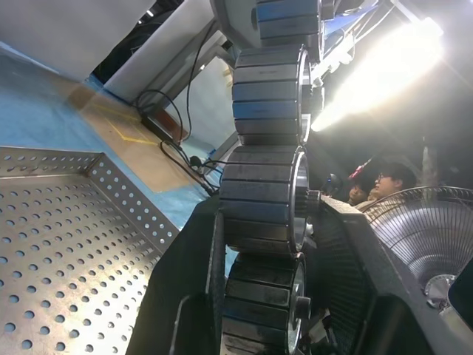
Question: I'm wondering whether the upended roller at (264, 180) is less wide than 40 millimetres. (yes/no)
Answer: yes

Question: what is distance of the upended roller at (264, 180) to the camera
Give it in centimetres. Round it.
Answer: Roughly 9 centimetres.

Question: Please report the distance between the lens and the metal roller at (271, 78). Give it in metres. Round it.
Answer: It's about 0.09 metres away.

